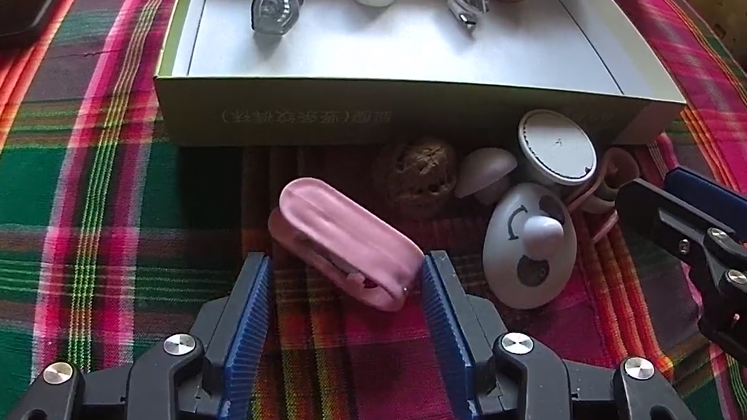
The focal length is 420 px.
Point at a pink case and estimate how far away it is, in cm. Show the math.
Location: (342, 245)
Edge pixels: (279, 199), (412, 290)
Apparent size = sqrt((412 - 279)^2 + (290 - 199)^2) = 161 px
Real size ≈ 4.6 cm
Depth = focal length * real size / apparent size = 420 * 4.6 / 161 = 12.0 cm
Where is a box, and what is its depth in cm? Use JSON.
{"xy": [415, 117], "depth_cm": 14.9}
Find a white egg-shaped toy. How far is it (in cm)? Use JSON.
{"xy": [531, 245], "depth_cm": 12.5}
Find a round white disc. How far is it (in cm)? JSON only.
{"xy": [559, 144], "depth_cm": 13.9}
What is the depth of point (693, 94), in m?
0.236
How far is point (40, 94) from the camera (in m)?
0.159
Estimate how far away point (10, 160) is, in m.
0.138
